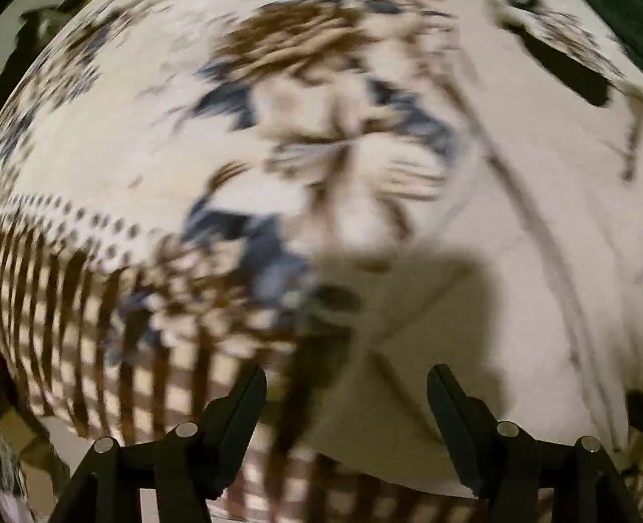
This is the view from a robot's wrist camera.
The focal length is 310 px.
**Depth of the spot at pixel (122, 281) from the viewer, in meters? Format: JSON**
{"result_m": 0.171}

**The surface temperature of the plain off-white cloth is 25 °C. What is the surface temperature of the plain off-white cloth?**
The plain off-white cloth has a surface temperature of 25 °C.

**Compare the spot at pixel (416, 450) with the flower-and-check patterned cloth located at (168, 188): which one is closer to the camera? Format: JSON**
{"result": "spot at pixel (416, 450)"}

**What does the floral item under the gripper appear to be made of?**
Soft fabric

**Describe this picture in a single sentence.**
Two black gripper fingers reach toward a plain off-white cloth lying on a larger cloth patterned with flowers and brown checks.

